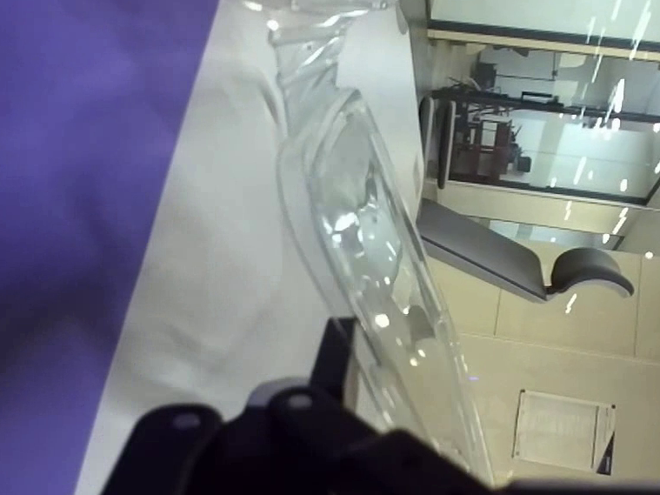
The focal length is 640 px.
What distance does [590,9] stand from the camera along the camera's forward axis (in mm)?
5030

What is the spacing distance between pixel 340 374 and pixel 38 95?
0.105 m

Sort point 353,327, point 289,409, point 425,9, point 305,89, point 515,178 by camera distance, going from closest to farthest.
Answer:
point 289,409 → point 353,327 → point 305,89 → point 425,9 → point 515,178

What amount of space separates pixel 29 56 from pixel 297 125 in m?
0.189

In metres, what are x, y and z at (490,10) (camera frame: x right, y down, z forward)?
(1.349, -1.999, 5.316)

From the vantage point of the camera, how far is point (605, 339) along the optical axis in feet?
18.846

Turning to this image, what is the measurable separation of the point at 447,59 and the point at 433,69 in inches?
7.37

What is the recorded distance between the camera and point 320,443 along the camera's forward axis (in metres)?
0.102

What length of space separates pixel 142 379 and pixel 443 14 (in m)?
5.754

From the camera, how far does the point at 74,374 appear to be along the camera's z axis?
0.659ft

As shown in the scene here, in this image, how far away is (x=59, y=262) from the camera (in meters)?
0.187

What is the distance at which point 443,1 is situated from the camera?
5396 millimetres

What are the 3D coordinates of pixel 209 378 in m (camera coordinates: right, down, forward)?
(-0.053, 0.059, 0.294)

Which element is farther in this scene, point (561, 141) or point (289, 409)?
point (561, 141)

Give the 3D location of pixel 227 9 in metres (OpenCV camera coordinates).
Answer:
(-0.038, -0.091, 0.256)

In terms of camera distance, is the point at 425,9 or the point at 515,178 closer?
the point at 425,9

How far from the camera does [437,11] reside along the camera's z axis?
18.028ft

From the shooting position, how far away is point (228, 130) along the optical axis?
0.899 feet

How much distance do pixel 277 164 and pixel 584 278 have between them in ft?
4.322

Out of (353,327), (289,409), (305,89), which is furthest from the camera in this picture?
(305,89)

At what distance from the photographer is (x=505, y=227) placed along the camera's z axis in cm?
721.2

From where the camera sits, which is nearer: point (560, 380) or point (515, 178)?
point (560, 380)

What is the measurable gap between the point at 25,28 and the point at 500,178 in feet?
22.707
